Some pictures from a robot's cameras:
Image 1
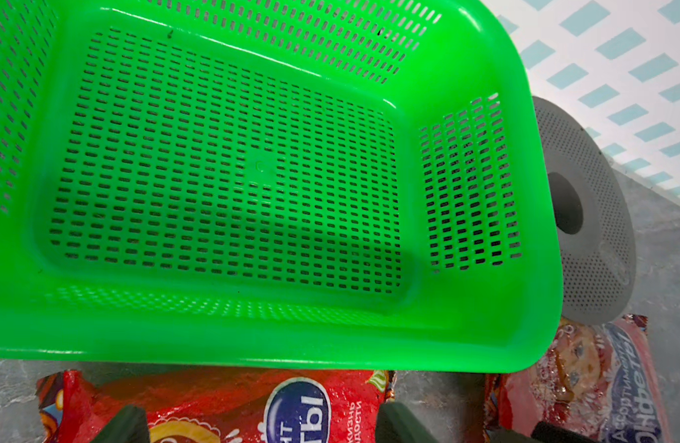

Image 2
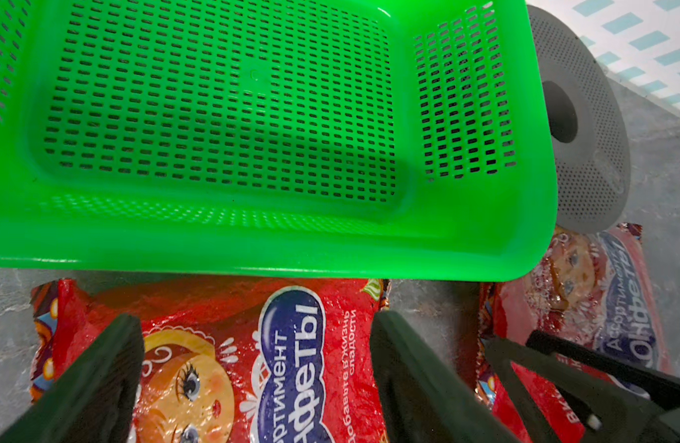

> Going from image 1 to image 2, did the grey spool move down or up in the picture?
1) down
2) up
2
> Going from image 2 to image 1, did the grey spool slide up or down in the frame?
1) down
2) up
1
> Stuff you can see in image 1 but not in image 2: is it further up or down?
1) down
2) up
2
